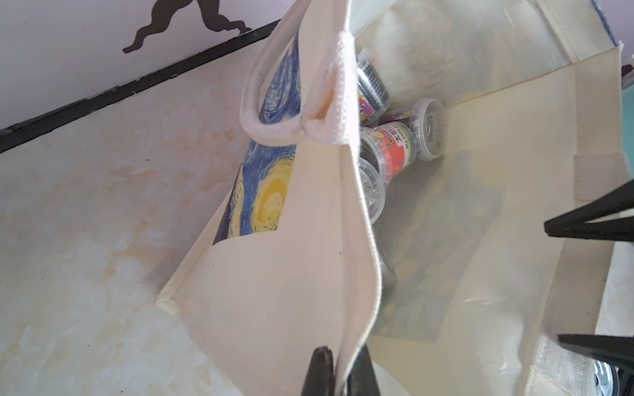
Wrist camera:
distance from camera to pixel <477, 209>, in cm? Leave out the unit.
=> 30.0
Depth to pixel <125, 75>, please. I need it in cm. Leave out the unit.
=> 44.1
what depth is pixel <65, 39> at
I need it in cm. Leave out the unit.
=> 37.0
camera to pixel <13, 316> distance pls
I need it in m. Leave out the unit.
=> 0.311
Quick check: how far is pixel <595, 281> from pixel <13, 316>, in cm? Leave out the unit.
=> 51.7
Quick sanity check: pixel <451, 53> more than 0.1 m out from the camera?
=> yep
